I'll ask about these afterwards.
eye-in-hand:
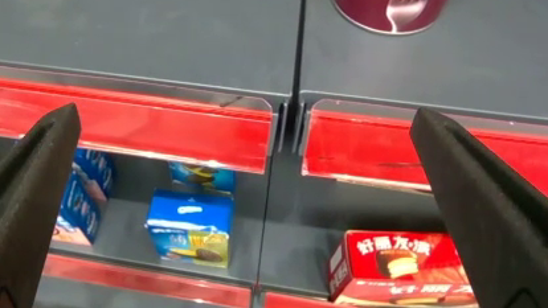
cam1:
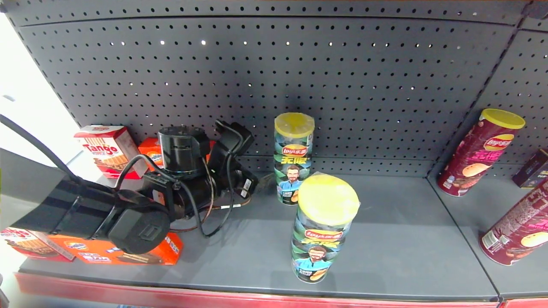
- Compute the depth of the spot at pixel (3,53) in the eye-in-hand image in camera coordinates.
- roughly 244 mm
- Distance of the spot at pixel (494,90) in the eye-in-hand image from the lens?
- roughly 254 mm
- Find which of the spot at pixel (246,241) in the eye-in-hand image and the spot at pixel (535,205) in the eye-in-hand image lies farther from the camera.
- the spot at pixel (246,241) in the eye-in-hand image
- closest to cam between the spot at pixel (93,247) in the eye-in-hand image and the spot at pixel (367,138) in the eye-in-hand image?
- the spot at pixel (367,138) in the eye-in-hand image
